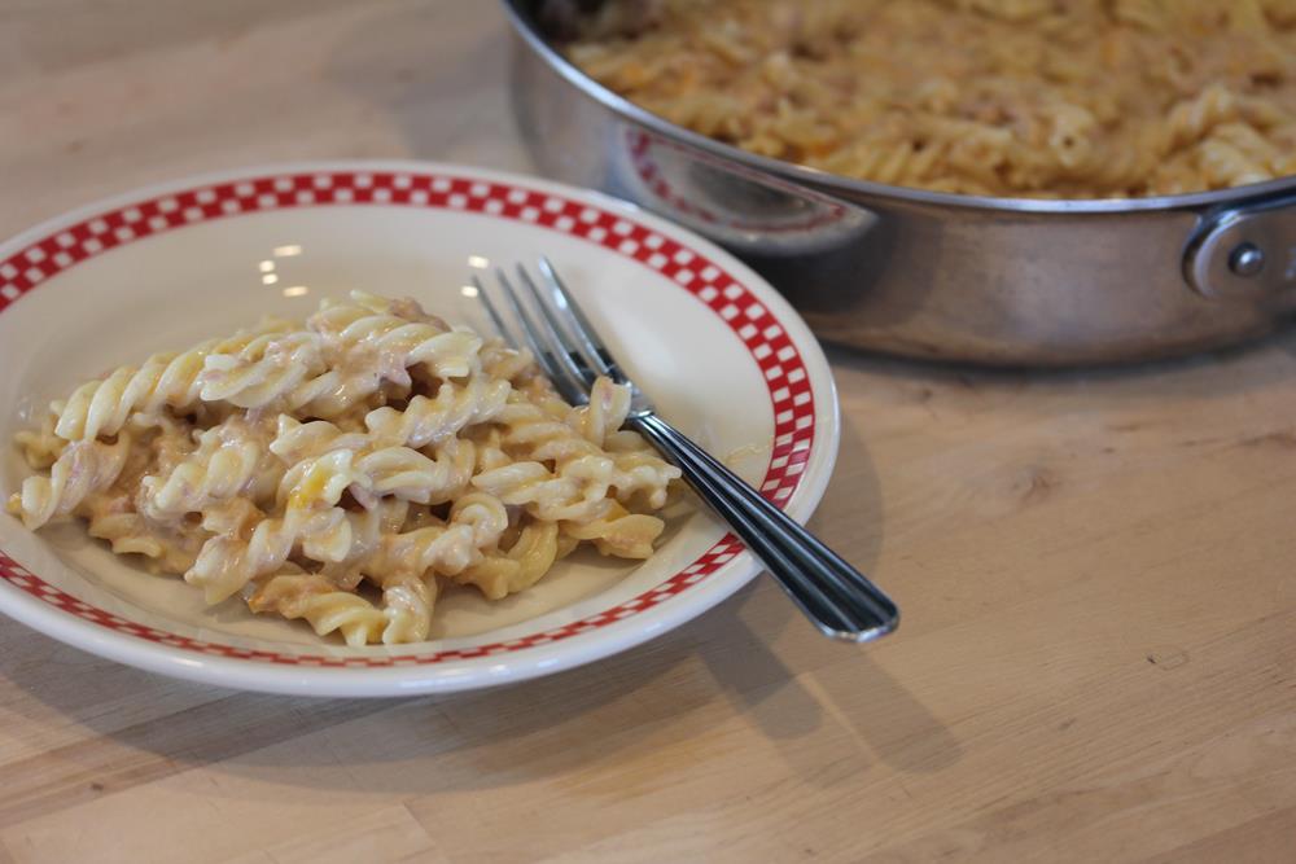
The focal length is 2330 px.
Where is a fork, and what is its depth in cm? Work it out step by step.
Location: (697, 468)
Edge pixels: (472, 277), (884, 635)
Span in the image = √((884 − 472)² + (635 − 277)²) = 546 px
Physical span ≈ 16.5 cm
Distance from the camera = focal length × physical span / span in the image = 2330 × 16.5 / 546 = 70.4 cm
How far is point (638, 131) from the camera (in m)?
0.843
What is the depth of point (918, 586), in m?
0.767
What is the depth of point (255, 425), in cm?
71.9
